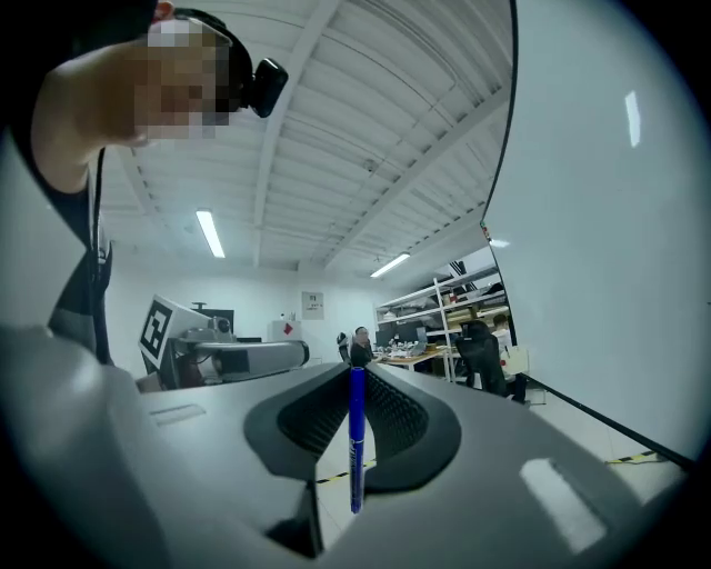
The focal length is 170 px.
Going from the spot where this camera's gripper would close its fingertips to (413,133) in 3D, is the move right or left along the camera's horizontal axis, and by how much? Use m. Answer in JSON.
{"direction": "right", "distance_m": 0.538}

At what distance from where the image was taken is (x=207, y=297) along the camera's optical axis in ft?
8.103

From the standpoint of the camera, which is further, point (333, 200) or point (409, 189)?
point (333, 200)

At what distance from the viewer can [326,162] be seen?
152.6 centimetres

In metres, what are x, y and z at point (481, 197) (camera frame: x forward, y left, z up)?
(2.081, -1.894, 1.309)

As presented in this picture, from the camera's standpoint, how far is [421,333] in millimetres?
2467

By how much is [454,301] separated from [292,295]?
3.080m

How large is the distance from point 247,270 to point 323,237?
173.5 centimetres

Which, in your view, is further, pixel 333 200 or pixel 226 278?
pixel 226 278

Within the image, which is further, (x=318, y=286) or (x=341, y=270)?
(x=341, y=270)

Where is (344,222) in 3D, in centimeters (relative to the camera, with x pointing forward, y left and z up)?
(253.5, 21.2, 93.0)

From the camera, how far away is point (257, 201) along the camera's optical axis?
1.642 m

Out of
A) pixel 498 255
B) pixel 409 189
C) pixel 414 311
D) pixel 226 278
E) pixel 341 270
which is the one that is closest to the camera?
pixel 498 255

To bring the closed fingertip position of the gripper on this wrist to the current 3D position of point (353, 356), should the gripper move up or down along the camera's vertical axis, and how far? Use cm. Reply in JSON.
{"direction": "down", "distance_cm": 98.7}

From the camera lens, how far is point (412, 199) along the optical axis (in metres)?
2.152

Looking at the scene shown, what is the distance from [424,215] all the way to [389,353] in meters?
2.415

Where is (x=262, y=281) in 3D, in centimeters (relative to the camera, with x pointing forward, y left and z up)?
(311.1, 192.9, 0.9)

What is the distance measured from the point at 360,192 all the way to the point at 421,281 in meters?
3.323

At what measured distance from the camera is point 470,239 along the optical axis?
286.2 centimetres

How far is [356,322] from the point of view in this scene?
377.2 cm

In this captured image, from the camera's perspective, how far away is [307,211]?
86.66 inches

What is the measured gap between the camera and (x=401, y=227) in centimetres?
277.7

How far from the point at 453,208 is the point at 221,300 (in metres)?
4.340

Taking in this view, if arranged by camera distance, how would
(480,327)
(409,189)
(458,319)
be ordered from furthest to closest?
1. (458,319)
2. (409,189)
3. (480,327)

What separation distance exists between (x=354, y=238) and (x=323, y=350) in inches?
86.85

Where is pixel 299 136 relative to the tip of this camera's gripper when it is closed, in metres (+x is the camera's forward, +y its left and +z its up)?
(1.094, 0.534, 1.390)

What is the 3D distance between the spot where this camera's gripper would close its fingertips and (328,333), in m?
3.415
